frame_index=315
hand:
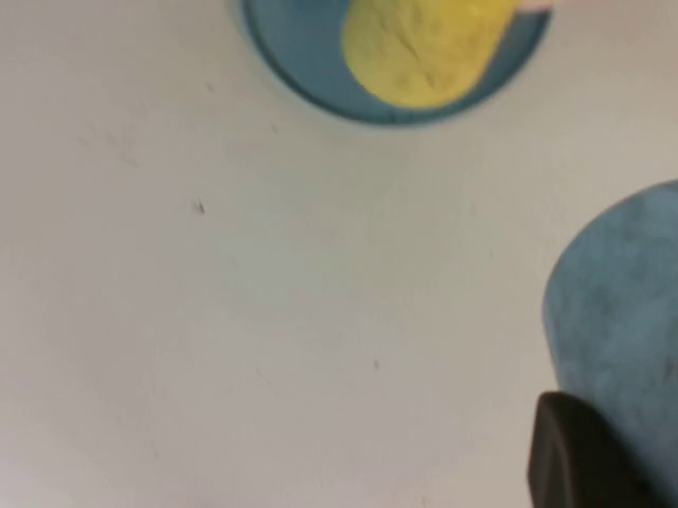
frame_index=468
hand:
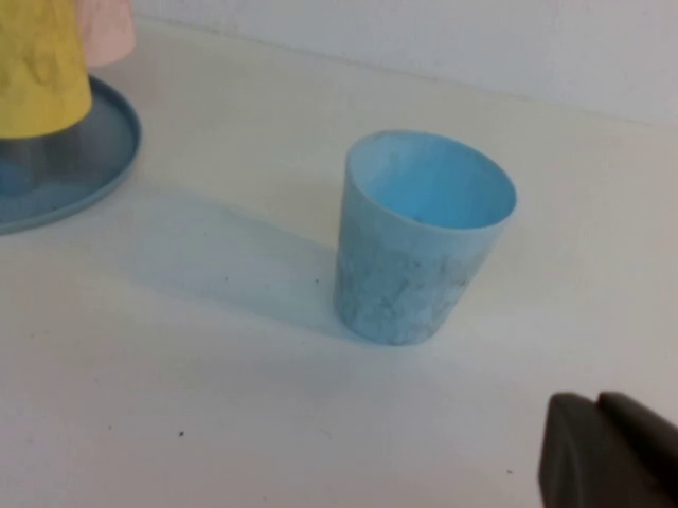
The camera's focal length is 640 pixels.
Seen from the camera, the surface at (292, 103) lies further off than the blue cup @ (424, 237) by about 22.6 centimetres.
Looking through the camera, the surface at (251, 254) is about 35.6 centimetres away.
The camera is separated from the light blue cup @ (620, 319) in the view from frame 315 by 11.1 centimetres.
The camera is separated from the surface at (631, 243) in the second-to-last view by 11.8 centimetres.
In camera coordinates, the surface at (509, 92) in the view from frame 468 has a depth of 56.0 centimetres.
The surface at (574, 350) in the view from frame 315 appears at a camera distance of 11.9 centimetres.
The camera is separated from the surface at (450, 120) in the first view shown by 38.5 centimetres.
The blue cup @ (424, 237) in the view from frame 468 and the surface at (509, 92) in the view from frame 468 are 35.0 centimetres apart.
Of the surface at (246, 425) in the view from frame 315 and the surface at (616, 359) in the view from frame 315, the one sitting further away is the surface at (246, 425) in the view from frame 315.
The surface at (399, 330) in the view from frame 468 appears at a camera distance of 31.5 centimetres.
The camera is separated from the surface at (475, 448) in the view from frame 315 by 37.2 centimetres.
